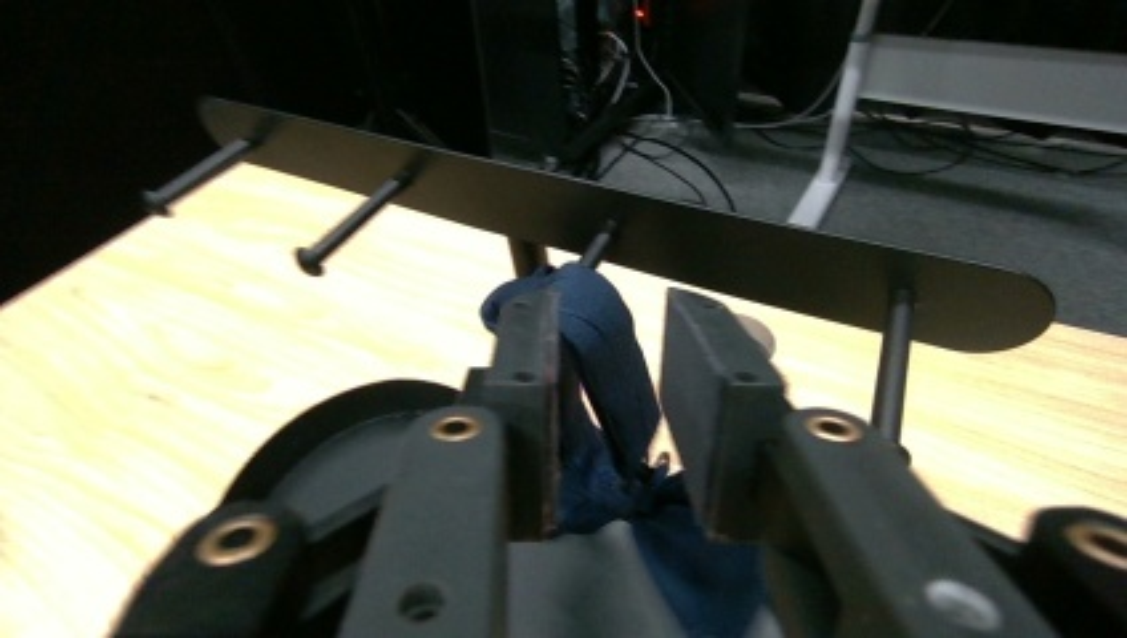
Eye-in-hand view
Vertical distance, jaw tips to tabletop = 18 centimeters
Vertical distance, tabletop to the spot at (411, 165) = 19 centimeters
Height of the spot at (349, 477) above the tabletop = 0 centimeters
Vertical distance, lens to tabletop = 27 centimeters
